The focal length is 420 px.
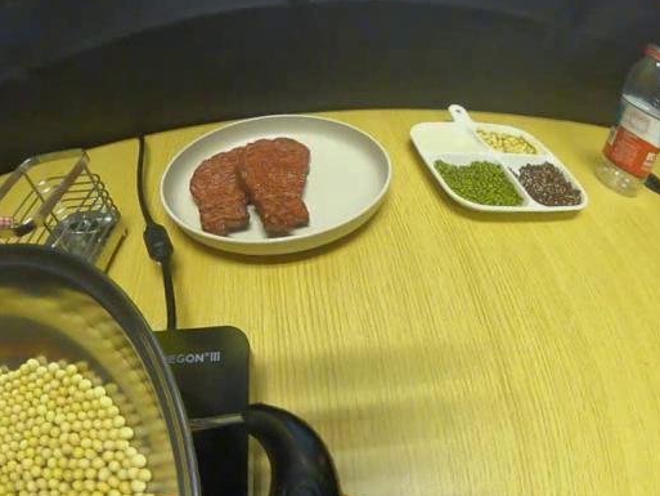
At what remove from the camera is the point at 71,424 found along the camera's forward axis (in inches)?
5.75

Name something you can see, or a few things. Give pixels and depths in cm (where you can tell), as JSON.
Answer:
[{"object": "divided dish", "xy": [498, 166], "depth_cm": 39.7}, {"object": "bottle", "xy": [637, 121]}]

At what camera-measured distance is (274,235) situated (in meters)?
0.342

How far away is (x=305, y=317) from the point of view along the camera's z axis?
287mm

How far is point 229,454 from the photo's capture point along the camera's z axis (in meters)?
0.161

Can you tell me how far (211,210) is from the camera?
1.133 ft

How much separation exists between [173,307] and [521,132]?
17.66 inches

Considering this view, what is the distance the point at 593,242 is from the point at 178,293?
1.241ft

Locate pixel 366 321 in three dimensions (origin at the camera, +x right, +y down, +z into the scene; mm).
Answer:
(26, 57, 283)

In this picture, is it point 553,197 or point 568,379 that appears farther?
point 553,197

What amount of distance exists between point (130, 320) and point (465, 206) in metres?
0.320

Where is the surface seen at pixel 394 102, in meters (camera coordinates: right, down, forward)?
(0.090, -0.217, 0.508)

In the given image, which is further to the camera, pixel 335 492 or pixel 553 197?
pixel 553 197

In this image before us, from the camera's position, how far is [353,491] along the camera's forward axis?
0.194m

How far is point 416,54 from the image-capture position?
17.53 inches

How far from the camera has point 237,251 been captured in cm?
31.7

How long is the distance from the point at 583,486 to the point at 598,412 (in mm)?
59

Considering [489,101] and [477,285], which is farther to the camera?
[489,101]
